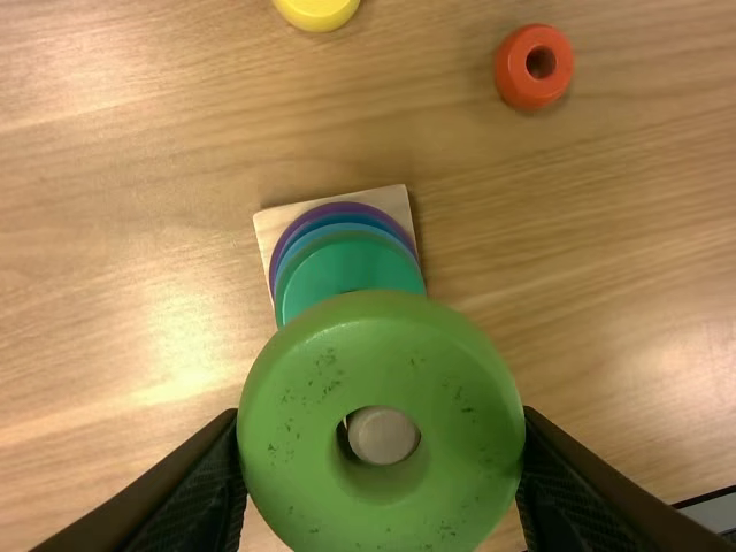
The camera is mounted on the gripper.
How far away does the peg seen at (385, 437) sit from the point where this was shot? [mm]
83 millimetres
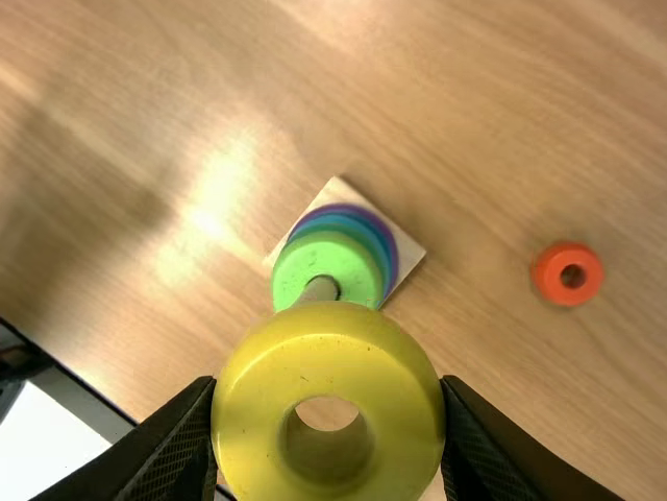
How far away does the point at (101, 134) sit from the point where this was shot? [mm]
313 millimetres
